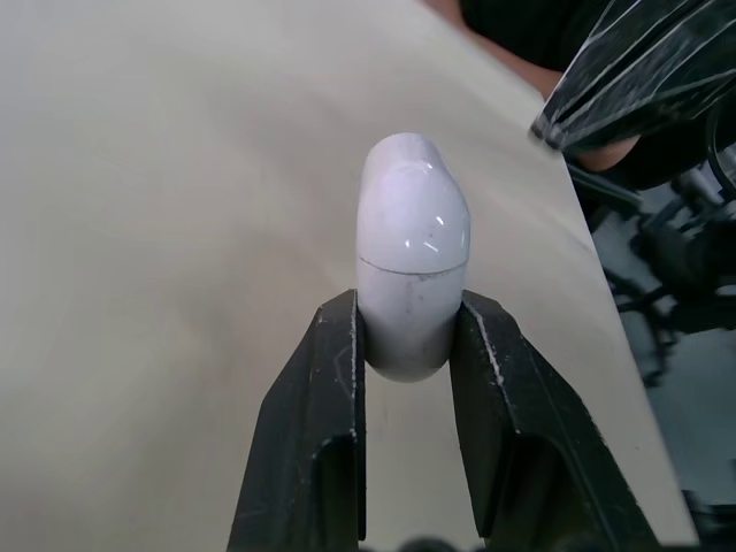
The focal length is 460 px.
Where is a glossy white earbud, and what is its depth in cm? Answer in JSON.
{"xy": [412, 242], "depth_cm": 7.1}
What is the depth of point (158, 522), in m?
0.08
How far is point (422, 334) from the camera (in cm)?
7.8
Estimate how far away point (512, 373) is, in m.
0.07
